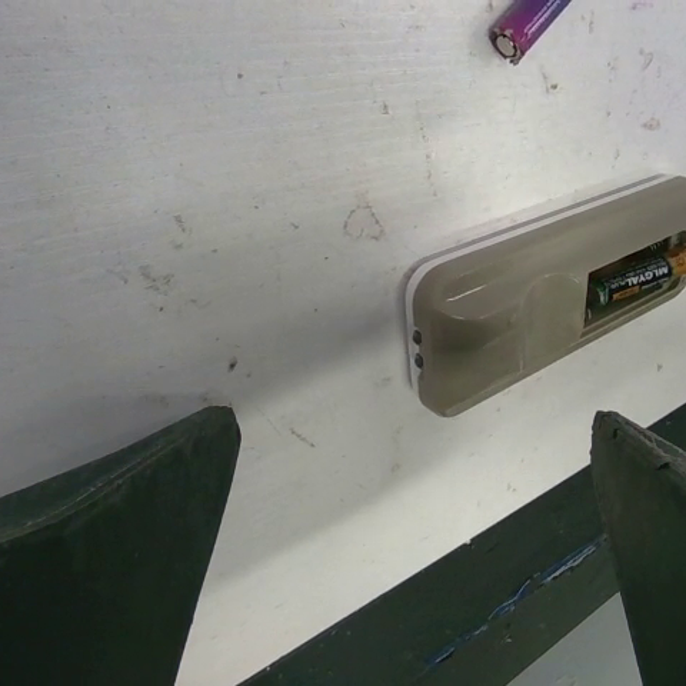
<question>Would a person carrying the purple-blue battery near (510, 42) over to the brownish-gold battery near (679, 263) have to move it toward the right or the left side of the photo?</question>
<answer>Right.</answer>
<question>Tell me whether the purple-blue battery near (510, 42) needs to go down or up in the image to reach the brownish-gold battery near (679, 263).</question>
<answer>Down.</answer>
<question>With a forward move of 35mm, do the fingertips end up short of where they'd be level with the purple-blue battery near (510, 42)?</question>
<answer>Yes.</answer>
<question>If we drive the gripper forward 50mm, do the fingertips go past the point where they'd be even with the brownish-gold battery near (679, 263)?</question>
<answer>No.</answer>
